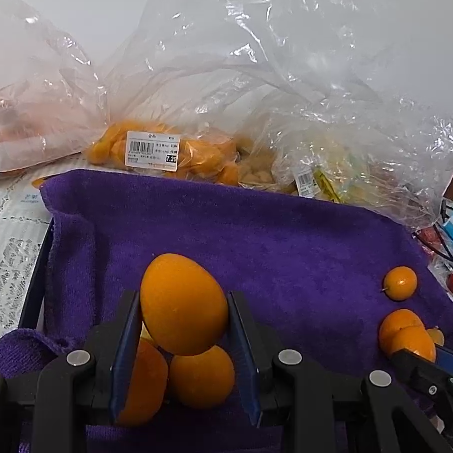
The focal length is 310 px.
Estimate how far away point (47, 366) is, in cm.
7.1
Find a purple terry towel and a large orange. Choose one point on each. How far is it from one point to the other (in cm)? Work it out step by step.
Purple terry towel: pixel (308, 263), depth: about 25.0 cm
Large orange: pixel (183, 303), depth: about 10.2 cm
Gap in the image plane: about 11.0 cm
Depth gap = 25.0 - 10.2 = 14.8 cm
Distance = sqrt(gap in the image plane^2 + depth gap^2) = sqrt(11.0^2 + 14.8^2) = 18.4 cm
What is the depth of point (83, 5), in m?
0.299
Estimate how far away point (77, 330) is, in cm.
15.3
